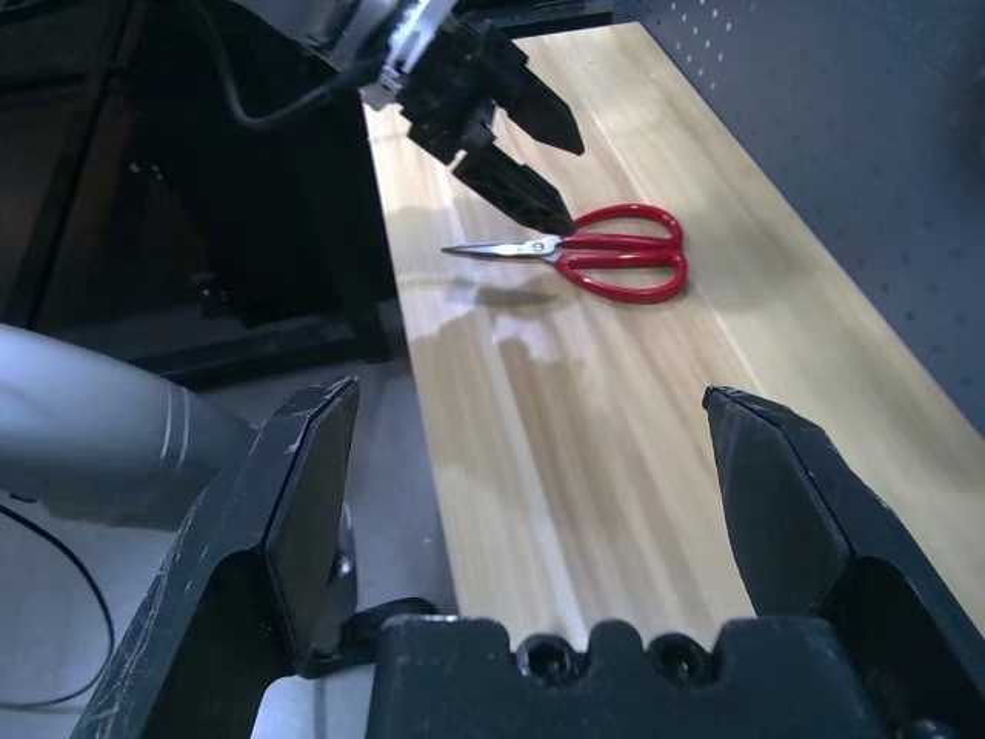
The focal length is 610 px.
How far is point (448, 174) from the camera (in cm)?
48.7
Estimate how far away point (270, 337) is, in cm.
110.5
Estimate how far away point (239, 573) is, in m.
0.078
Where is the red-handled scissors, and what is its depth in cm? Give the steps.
Pixel: (593, 250)
Endpoints: (450, 253), (682, 253)
Size in pixels = 682 - 450 = 232 px
True size ≈ 15.9 cm
Depth = focal length * true size / size in pixels = 610 * 15.9 / 232 = 41.8 cm
